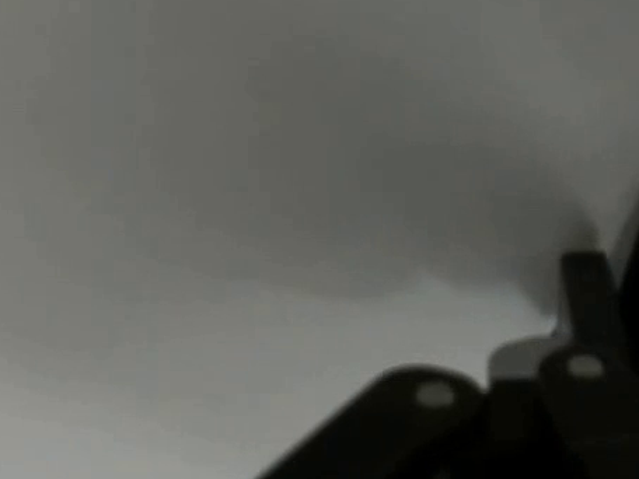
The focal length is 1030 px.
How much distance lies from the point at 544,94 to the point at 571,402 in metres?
0.05

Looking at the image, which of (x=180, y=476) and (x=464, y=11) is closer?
(x=464, y=11)

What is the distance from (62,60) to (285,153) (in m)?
0.03

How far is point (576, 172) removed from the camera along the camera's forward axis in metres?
0.16

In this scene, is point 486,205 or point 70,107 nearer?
point 70,107

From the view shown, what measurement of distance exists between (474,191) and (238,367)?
5.2 centimetres

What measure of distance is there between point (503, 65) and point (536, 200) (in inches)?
1.10

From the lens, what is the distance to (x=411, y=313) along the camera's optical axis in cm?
17.5

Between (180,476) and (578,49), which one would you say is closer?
(578,49)

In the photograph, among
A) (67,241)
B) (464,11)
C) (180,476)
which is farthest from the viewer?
(180,476)

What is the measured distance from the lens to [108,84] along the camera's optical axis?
13.6 cm

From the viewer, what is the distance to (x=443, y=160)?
15.2 cm

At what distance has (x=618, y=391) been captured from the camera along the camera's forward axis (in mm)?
117

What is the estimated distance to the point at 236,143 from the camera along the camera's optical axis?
146 mm

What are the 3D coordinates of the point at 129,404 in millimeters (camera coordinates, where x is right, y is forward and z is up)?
(-31, 182, -28)

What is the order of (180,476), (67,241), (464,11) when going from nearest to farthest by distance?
(464,11) → (67,241) → (180,476)

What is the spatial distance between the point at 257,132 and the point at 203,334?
0.04 m

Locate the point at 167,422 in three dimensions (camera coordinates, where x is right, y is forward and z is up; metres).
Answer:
(-0.025, 0.187, -0.032)

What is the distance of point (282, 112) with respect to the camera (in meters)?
0.14

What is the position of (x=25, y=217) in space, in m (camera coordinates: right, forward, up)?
(-0.039, 0.151, 0.003)

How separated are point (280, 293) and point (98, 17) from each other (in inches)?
2.22

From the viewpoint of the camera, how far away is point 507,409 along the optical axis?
4.89 inches

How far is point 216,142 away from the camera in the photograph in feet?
0.48
